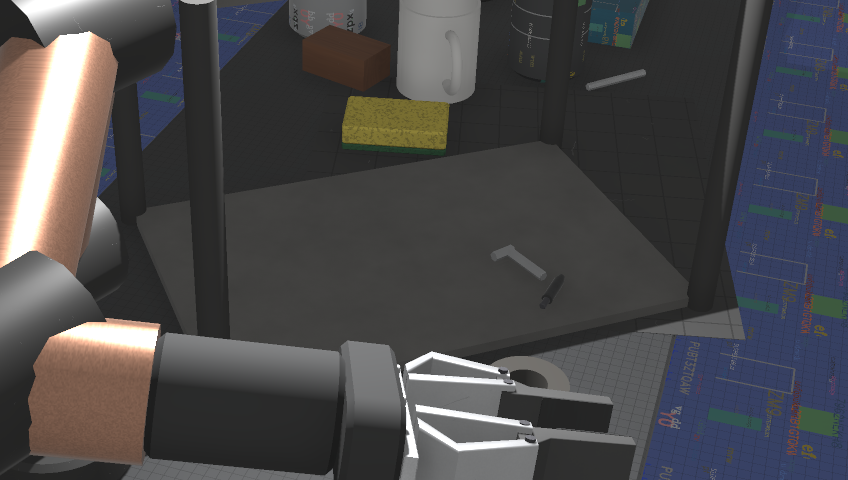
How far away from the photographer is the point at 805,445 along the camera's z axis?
212.9 cm

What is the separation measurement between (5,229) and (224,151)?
0.699m

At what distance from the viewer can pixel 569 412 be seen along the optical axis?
62.2cm

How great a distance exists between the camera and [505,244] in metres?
1.160

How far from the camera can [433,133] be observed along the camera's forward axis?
128.3cm

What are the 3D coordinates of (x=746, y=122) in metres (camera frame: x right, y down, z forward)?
(0.236, -0.086, 1.015)

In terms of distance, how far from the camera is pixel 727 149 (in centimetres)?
102.5

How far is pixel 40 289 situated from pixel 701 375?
1812 millimetres

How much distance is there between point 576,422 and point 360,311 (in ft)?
1.524

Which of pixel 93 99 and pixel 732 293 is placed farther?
pixel 732 293

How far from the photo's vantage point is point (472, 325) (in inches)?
41.89

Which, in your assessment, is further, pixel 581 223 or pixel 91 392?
pixel 581 223

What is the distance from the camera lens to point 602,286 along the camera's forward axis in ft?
3.659

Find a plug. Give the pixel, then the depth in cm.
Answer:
(552, 291), 109.2 cm

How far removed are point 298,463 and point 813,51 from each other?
116.51 inches

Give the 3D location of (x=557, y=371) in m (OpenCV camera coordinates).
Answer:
(0.097, 0.096, 1.007)

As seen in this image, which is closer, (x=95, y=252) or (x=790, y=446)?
(x=95, y=252)

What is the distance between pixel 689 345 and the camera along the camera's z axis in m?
2.326
